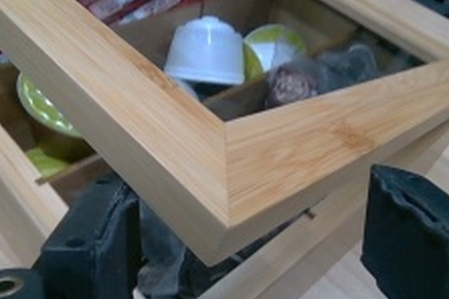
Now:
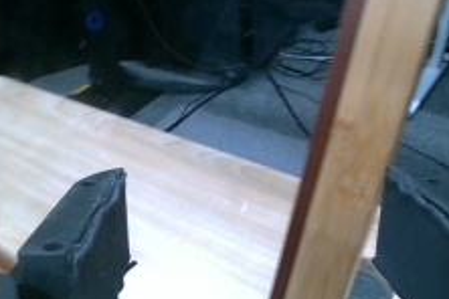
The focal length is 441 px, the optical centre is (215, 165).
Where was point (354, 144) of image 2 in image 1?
moved
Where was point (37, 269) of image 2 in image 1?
on the gripper
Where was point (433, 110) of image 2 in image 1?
out of view
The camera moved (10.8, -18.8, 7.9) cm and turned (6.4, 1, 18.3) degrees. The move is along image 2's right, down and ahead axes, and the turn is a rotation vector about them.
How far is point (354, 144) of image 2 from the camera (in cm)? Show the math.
In image 1: it moved, so can't triangulate
Depth: about 12.7 cm
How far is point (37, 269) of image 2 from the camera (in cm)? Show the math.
In image 1: it moves with the camera, so can't triangulate
Depth: about 6.9 cm
